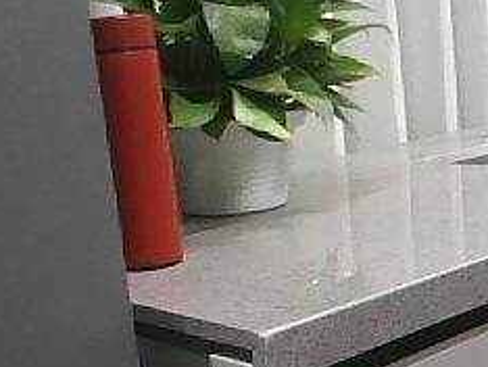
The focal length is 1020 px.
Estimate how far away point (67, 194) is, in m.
0.649
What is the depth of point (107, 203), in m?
0.672
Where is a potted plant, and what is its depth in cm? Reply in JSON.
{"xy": [230, 32], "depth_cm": 102.9}
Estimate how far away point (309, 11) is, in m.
1.115
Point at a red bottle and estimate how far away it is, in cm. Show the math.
Pixel: (138, 138)
Endpoints: (122, 15), (157, 267)
Apparent size = √((157 − 122)² + (267 − 15)²) = 254 px
Actual size ≈ 22.6 cm
Depth = focal length × actual size ÷ apparent size = 1020 × 22.6 ÷ 254 = 90.8 cm
